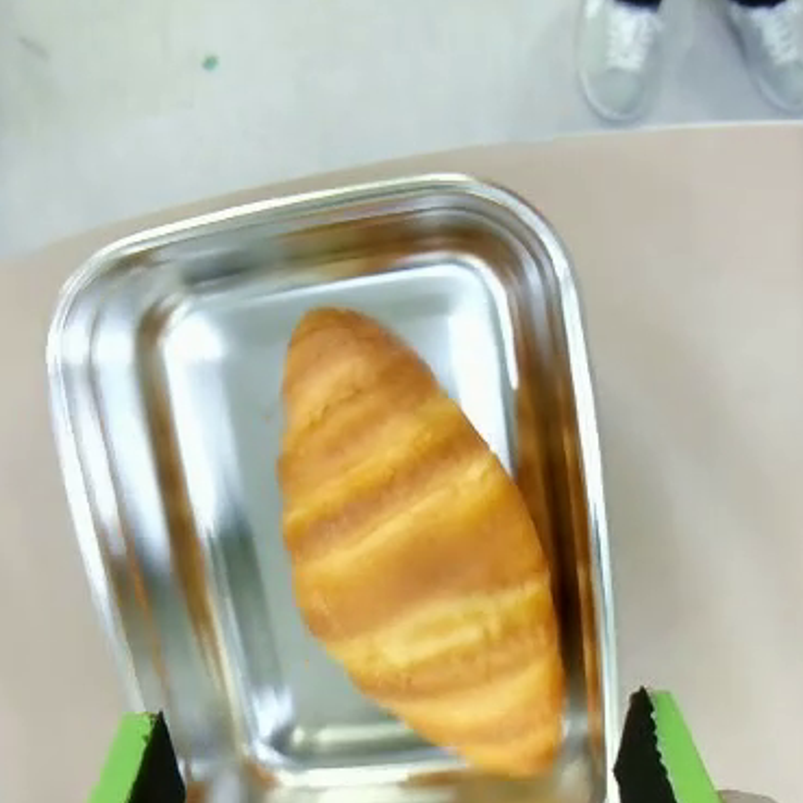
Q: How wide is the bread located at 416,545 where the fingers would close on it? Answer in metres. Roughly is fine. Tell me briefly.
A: The bread located at 416,545 has a width of 0.06 m.
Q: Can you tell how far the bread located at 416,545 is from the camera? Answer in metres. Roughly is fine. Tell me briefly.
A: The depth of the bread located at 416,545 is 0.19 m.
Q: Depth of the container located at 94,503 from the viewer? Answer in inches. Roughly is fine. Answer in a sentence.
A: In camera coordinates, the container located at 94,503 has a depth of 8 in.
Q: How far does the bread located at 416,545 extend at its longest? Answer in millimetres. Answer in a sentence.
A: In the real world, the longest dimension of the bread located at 416,545 is about 115 mm.
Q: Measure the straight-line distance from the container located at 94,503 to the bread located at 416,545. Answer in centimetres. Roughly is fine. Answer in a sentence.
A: The distance of the container located at 94,503 from the bread located at 416,545 is about 8 cm.
